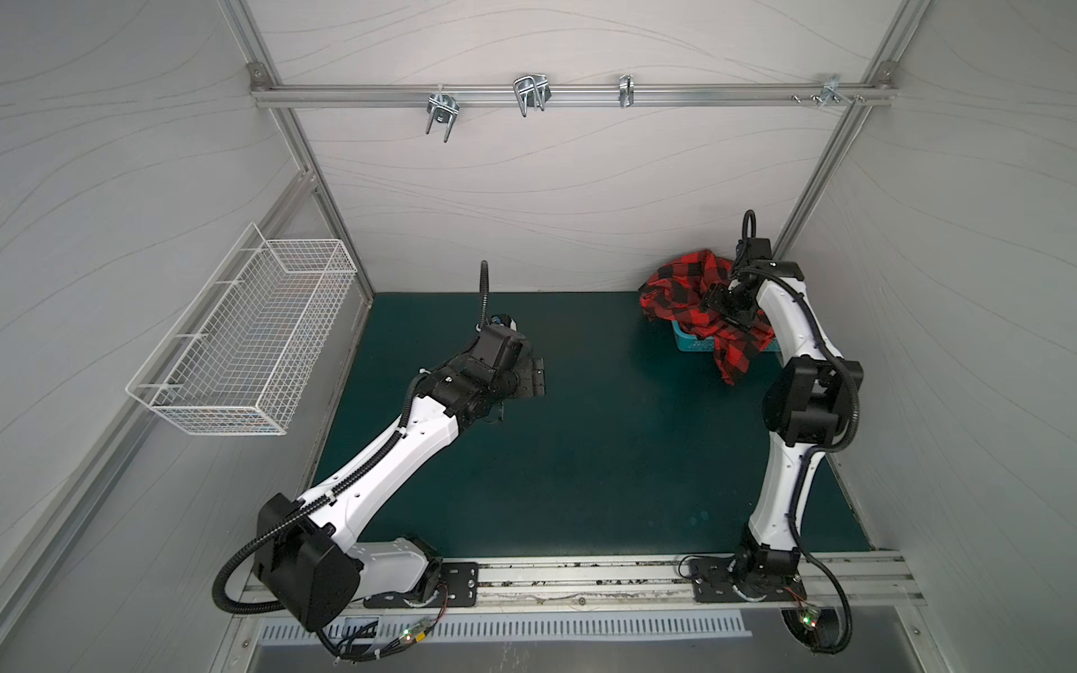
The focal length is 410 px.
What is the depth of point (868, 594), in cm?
74.7
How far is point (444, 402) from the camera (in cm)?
52.3
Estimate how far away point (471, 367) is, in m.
0.595
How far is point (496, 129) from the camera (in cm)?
89.4
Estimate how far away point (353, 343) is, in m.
1.179
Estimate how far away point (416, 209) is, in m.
1.070
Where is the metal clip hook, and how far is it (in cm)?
(626, 96), 80.3 cm
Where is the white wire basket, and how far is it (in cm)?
(224, 360), 67.5 cm
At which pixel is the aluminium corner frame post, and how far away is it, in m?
(259, 73), 0.786 m
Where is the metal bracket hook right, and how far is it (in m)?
(832, 90), 0.787 m
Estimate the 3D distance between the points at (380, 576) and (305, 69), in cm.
93.5
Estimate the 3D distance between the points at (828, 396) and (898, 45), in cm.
69.7
